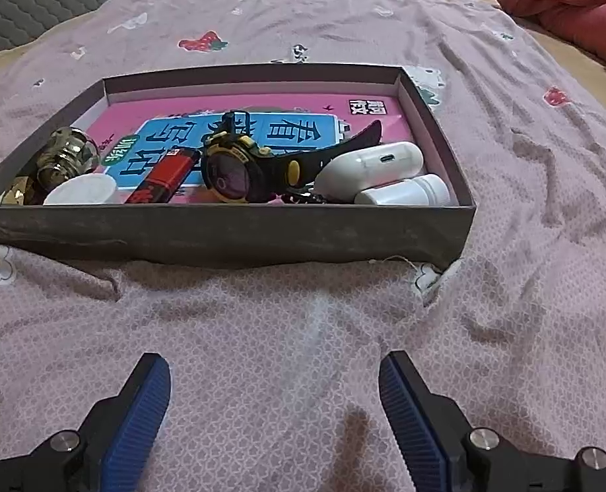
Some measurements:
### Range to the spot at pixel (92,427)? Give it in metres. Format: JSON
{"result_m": 0.076}

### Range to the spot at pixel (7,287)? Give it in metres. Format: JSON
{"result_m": 0.192}

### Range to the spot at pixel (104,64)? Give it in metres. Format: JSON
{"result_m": 0.473}

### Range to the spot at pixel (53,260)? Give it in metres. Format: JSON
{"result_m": 0.208}

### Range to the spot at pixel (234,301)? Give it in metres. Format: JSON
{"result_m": 0.197}

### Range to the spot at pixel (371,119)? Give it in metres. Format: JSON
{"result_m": 0.322}

